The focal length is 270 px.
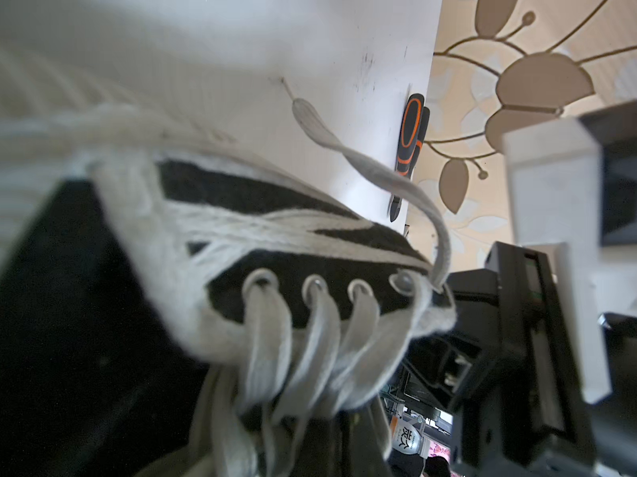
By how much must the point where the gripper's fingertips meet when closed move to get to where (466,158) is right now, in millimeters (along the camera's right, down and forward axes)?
(281, -197, 401)

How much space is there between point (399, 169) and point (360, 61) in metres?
0.183

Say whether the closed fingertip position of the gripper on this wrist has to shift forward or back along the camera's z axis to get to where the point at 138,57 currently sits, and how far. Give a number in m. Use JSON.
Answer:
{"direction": "back", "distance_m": 0.030}

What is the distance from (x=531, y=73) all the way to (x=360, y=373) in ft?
1.771

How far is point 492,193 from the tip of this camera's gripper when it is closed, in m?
0.541

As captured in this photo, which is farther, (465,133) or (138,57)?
(465,133)

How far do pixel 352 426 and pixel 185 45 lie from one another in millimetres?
105

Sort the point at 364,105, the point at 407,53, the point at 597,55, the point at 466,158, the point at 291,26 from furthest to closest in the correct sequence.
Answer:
1. the point at 466,158
2. the point at 597,55
3. the point at 407,53
4. the point at 364,105
5. the point at 291,26

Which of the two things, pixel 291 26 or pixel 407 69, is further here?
pixel 407 69

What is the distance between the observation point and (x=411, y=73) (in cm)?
30.7

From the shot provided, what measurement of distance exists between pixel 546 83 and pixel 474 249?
308mm

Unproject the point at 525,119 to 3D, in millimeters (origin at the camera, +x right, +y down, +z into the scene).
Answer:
(354, -190, 424)

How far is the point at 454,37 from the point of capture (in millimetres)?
426

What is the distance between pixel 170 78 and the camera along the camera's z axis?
0.073 m

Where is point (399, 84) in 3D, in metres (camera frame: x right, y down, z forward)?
(0.087, -0.155, 0.279)

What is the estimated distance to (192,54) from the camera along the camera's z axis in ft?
0.252

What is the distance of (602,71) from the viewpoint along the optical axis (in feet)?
1.164

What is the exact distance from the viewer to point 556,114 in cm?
40.0

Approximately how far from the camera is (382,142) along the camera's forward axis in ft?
0.909

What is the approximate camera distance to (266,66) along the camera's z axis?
10.7 cm

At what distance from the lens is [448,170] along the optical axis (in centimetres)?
52.1

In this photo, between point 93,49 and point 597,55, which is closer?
point 93,49

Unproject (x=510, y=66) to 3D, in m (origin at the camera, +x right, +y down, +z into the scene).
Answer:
(0.314, -0.262, 0.407)

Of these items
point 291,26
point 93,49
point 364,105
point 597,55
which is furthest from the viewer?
point 597,55

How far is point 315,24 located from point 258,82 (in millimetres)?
51

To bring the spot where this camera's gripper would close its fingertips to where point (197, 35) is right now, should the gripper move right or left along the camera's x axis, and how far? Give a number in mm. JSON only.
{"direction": "left", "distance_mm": 42}

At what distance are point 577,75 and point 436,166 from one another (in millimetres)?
237
